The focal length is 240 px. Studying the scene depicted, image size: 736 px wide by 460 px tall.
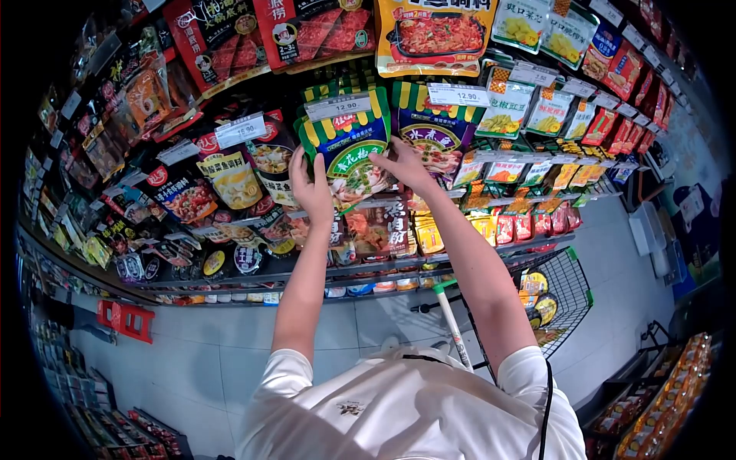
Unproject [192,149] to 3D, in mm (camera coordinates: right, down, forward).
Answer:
(-357, -165, 327)

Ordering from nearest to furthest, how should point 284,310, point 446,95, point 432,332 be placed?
point 446,95, point 284,310, point 432,332

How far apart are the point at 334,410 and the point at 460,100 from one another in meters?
0.469

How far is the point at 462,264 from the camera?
0.373 metres

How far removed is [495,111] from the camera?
1.263 feet

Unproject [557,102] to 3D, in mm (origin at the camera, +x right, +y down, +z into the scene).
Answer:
(406, -301, 348)

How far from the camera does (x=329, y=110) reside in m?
0.328

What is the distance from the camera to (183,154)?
32.6 centimetres

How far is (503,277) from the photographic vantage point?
32.5 cm

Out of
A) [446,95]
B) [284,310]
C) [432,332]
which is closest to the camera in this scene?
[446,95]

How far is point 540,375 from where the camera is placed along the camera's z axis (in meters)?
0.200

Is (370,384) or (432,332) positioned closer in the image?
(370,384)

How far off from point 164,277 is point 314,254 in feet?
5.763

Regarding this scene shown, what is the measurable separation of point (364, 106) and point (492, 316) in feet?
1.233

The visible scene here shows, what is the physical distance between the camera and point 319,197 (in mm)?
412

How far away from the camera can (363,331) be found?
67.54 inches

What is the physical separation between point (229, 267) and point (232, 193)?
77.0 cm

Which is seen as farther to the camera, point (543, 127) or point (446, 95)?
point (543, 127)

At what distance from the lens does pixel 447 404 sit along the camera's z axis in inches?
9.30

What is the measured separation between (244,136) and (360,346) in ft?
5.500

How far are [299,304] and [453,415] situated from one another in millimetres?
330

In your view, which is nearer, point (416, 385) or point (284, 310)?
point (416, 385)

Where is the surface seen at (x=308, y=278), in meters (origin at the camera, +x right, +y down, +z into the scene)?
(-0.132, 0.082, 0.436)
